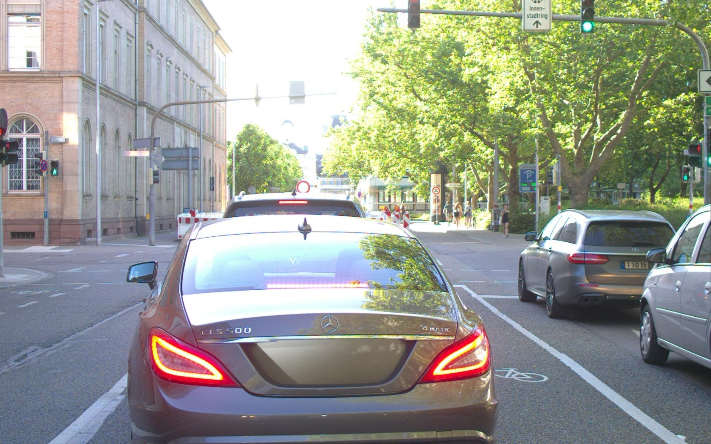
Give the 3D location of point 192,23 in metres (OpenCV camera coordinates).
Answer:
(-8.80, -10.57, 69.64)

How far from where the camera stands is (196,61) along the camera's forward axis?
71933mm

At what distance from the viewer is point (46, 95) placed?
44.3 m

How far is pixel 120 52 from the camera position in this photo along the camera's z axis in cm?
4999

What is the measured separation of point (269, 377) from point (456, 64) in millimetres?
61196

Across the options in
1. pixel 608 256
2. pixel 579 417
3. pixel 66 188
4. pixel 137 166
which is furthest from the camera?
pixel 137 166

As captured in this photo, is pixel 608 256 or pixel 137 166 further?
pixel 137 166

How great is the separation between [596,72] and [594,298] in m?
32.4

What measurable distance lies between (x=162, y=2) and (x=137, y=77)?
6.78 m

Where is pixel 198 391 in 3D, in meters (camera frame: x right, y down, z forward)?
(-0.69, 0.78, 5.69)

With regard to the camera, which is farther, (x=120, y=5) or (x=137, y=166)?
(x=137, y=166)

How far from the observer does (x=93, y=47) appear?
44661mm

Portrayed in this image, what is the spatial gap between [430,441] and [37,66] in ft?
134

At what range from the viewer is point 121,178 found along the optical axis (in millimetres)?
50369

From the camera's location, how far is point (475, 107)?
66064mm

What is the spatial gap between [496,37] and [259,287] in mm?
44438

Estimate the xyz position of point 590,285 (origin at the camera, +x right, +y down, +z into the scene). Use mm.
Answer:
(2959, 847, 15806)

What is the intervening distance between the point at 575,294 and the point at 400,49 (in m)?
56.3

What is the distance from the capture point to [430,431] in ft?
18.5

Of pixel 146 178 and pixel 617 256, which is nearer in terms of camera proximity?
pixel 617 256

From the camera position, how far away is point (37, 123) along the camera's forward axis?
4460cm

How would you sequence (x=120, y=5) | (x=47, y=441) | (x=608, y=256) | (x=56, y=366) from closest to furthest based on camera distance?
(x=47, y=441), (x=56, y=366), (x=608, y=256), (x=120, y=5)

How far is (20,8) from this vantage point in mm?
44416
